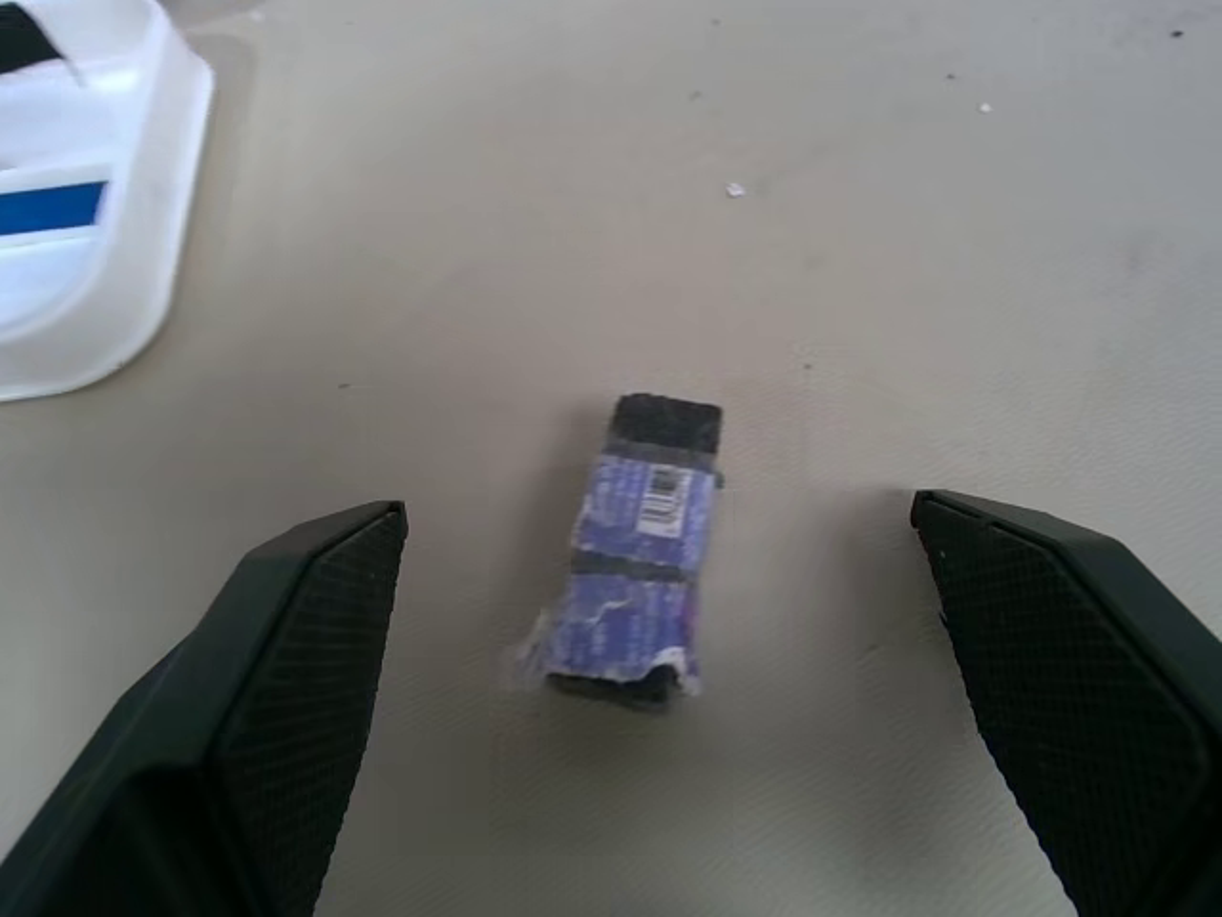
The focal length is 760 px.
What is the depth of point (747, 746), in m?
0.097
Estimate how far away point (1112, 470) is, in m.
0.107
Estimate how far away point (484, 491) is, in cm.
11.5
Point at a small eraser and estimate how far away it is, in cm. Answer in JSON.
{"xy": [642, 543], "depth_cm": 9.6}
